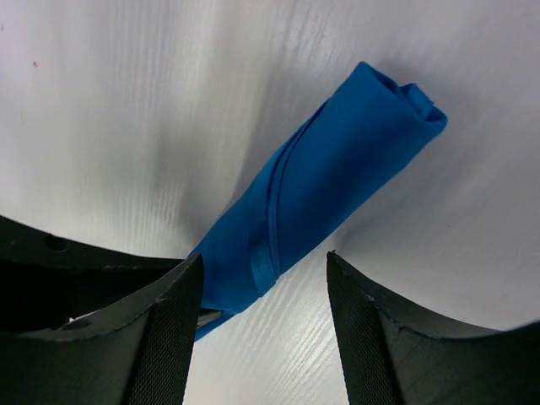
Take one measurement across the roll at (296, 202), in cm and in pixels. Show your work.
Actual size ≈ 3.8 cm
Opposite edges: (263, 167), (328, 235)
Size in pixels = sqrt((328 - 263)^2 + (235 - 167)^2) = 94 px
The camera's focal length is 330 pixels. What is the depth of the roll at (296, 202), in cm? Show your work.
Distance = focal length * actual size / size in pixels = 330 * 3.8 / 94 = 13.3 cm
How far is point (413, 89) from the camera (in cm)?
10.3
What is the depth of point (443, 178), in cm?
12.0
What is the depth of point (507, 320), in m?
0.132
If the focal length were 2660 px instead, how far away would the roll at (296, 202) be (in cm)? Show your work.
Distance = focal length * actual size / size in pixels = 2660 * 3.8 / 94 = 107.5 cm
